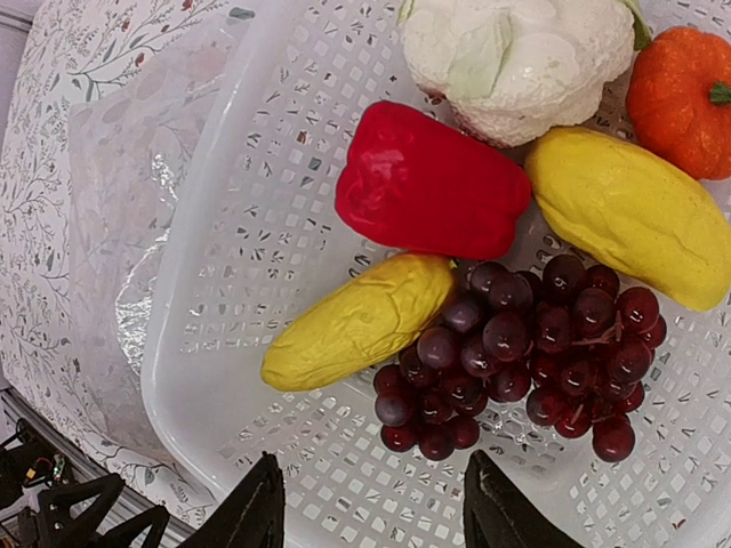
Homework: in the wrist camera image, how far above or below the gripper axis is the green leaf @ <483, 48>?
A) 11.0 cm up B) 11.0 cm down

A) 11.0 cm up

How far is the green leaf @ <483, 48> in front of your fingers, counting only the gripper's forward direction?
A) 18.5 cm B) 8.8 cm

B) 8.8 cm

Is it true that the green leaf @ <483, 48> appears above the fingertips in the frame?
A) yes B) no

A) yes

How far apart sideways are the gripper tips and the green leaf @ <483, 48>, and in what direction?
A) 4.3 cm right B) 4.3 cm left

A) 4.3 cm right

